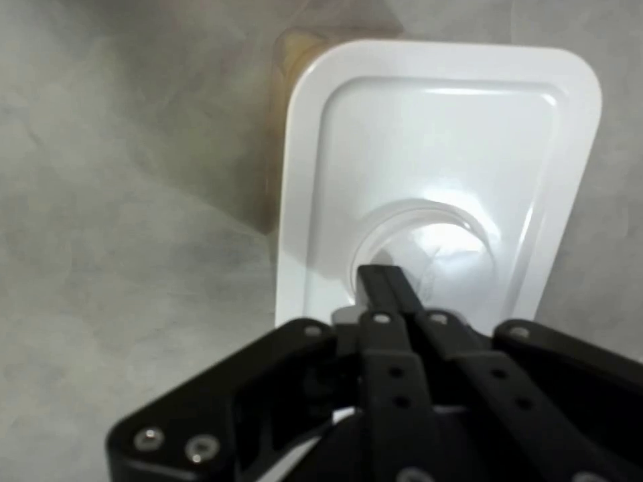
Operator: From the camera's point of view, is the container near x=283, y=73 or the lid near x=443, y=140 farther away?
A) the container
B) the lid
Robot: A)
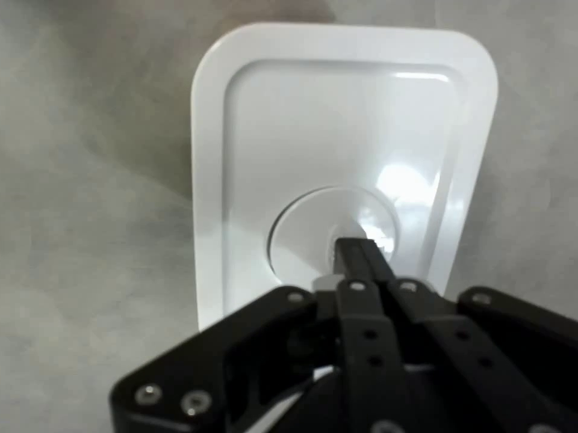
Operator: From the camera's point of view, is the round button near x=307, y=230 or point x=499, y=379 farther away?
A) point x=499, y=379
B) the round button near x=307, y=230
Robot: B)
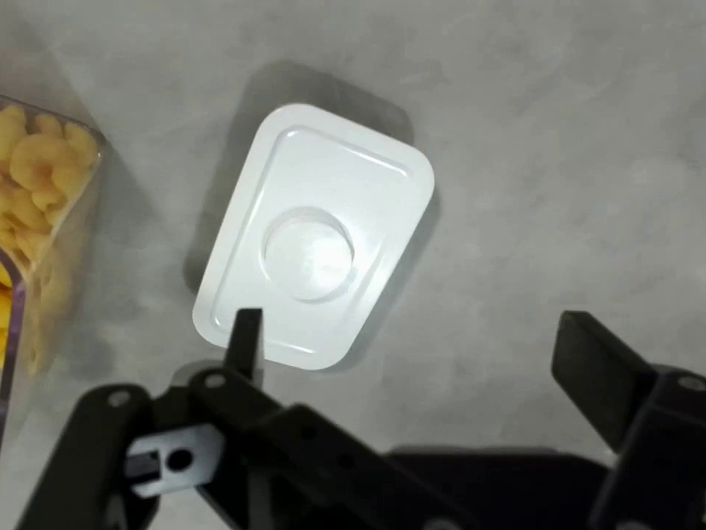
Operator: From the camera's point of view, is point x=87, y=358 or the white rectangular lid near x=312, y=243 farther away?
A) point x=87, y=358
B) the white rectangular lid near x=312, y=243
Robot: A)
